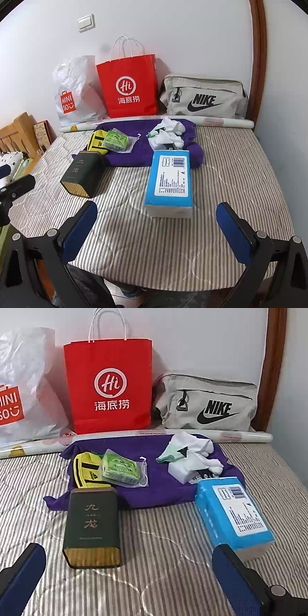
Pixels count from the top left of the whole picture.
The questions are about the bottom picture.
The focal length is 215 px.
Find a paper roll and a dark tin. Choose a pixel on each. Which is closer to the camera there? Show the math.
Paper roll: pixel (237, 436), depth ≈ 58.2 cm
Dark tin: pixel (92, 527), depth ≈ 29.7 cm
Comparison: 29.7 < 58.2
Answer: dark tin
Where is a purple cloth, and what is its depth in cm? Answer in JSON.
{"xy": [160, 488], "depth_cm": 39.6}
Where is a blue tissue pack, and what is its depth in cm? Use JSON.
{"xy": [234, 516], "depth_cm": 31.2}
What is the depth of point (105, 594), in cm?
28.1
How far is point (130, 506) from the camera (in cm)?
39.2
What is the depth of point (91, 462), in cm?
44.5
